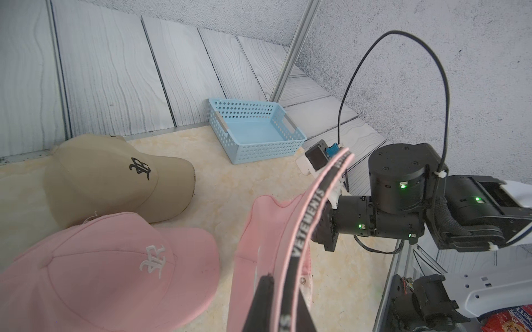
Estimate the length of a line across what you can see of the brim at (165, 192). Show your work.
Physical size ~ 14.3 cm
Edge pixels: (160, 221), (173, 157)
Apparent size = sqrt((173 - 160)**2 + (221 - 157)**2) = 65 px
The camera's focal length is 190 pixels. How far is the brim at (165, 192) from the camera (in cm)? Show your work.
Depth = focal length * physical size / apparent size = 190 * 14.3 / 65 = 41.8 cm
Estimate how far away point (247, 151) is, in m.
0.531
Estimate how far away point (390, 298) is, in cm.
47.6
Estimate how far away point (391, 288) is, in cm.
49.7
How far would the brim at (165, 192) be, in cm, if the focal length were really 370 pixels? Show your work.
Depth = focal length * physical size / apparent size = 370 * 14.3 / 65 = 81.4 cm
